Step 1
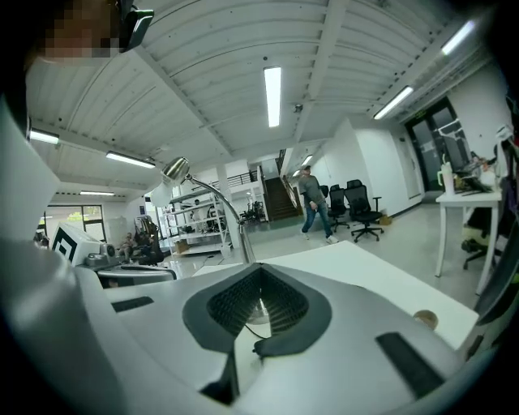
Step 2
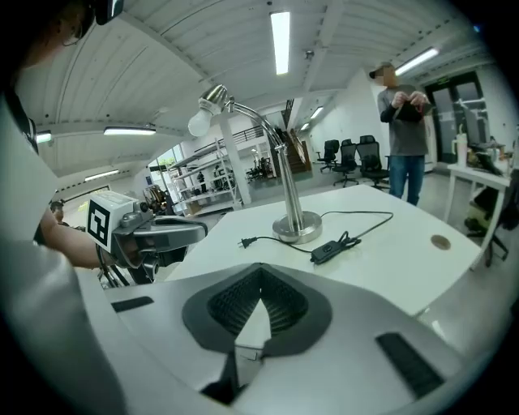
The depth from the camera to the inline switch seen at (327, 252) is 0.23 metres.
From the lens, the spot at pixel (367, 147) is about 1.82 metres away.
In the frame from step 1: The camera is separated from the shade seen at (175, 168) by 0.23 metres.
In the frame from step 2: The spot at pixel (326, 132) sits 4.18 metres from the camera.
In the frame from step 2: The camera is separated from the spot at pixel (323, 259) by 0.23 metres.
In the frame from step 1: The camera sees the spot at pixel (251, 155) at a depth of 3.42 metres.
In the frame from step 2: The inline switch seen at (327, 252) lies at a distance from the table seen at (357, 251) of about 0.07 metres.
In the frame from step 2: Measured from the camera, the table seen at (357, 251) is 0.22 metres away.
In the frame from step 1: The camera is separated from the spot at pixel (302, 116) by 2.30 metres.
